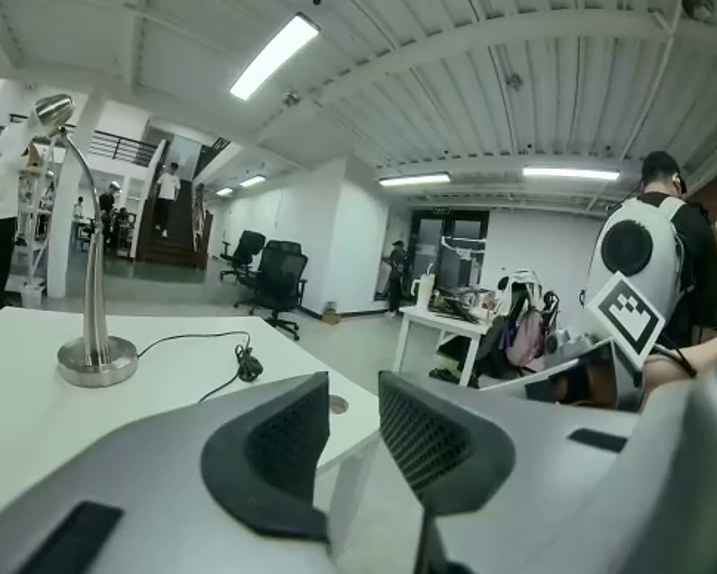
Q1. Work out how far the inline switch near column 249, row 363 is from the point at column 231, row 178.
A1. 618 centimeters

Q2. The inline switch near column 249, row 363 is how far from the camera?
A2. 41 centimeters

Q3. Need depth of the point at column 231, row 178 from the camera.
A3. 489 centimeters

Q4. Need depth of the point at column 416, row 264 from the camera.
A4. 510 centimeters

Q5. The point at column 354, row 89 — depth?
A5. 165 centimeters

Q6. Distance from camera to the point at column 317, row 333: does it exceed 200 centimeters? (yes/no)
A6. Yes

